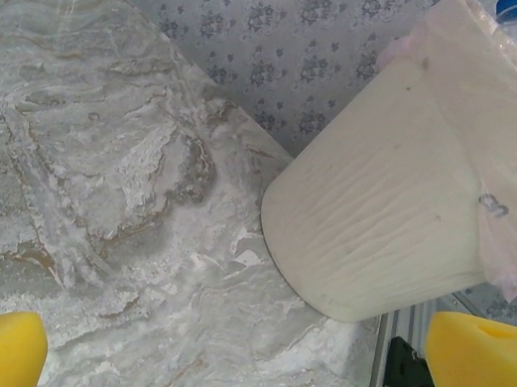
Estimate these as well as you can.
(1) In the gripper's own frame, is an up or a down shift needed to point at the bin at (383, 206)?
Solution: Down.
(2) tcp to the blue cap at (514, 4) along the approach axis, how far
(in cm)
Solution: 33.8 cm.
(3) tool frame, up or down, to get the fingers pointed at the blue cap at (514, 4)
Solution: Up.
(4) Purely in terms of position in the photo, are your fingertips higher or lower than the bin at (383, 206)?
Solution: Lower.
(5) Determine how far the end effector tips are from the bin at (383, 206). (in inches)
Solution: 11.7 in.
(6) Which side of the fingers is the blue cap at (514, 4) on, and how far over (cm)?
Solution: 26.5 cm right.
